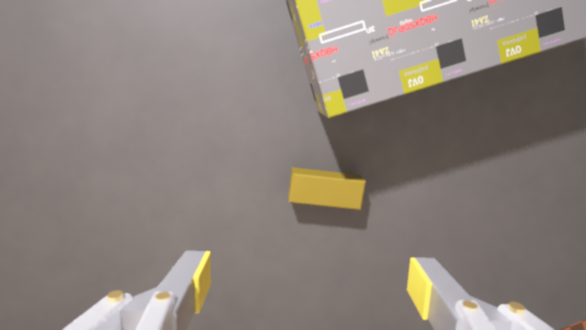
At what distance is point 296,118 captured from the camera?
281 millimetres

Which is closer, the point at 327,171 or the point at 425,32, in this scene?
the point at 425,32

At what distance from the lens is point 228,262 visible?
0.995 ft

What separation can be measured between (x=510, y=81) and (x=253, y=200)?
0.710 feet

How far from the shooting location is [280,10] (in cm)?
26.4

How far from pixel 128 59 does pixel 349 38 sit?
0.162 metres

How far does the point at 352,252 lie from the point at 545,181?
0.543 feet

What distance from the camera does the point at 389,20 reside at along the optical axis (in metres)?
0.205

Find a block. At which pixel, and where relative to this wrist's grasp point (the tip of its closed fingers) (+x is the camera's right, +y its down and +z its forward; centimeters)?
[326, 188], offset (1.7, -2.8, 11.1)

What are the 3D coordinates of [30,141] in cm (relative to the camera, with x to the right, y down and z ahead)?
(-19.6, -1.7, 27.7)

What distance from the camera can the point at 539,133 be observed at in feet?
0.953

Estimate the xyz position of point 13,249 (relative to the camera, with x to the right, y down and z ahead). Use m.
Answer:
(-0.221, 0.067, 0.294)

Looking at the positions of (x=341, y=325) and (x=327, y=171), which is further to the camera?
(x=341, y=325)

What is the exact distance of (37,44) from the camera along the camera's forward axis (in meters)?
0.263

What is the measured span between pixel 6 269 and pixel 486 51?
380 millimetres

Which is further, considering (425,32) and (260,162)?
(260,162)

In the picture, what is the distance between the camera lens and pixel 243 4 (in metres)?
0.263

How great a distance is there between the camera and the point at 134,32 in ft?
0.865
